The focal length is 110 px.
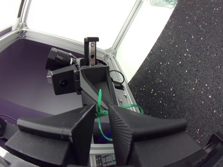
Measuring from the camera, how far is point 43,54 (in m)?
2.12

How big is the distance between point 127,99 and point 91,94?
34.8 cm

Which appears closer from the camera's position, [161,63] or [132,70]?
[161,63]

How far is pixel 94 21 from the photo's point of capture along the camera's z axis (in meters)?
0.63

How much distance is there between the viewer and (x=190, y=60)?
9.77 inches

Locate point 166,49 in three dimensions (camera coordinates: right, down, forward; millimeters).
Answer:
(208, -125, 346)

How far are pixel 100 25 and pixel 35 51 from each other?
7.518ft

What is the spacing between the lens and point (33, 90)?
1356 mm

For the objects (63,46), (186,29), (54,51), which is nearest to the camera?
(54,51)

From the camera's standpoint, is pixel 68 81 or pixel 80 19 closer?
pixel 68 81

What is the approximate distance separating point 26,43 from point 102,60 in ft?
8.97

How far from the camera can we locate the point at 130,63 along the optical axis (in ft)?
1.89

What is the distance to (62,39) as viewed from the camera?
0.62 metres

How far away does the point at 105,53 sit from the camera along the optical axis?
0.76 m

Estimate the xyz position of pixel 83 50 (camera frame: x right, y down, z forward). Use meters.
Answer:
(-0.201, -0.236, 0.718)

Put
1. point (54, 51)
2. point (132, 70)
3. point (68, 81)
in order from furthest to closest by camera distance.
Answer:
1. point (132, 70)
2. point (54, 51)
3. point (68, 81)

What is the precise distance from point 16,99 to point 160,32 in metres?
1.78

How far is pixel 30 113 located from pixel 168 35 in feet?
5.41

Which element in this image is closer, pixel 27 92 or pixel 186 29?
pixel 186 29

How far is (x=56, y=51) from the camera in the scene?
0.698ft

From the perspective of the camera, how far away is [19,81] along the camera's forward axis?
1.27 metres

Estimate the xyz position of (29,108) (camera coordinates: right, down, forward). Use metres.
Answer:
(-1.151, 0.373, 1.129)

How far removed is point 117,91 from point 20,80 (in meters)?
1.76
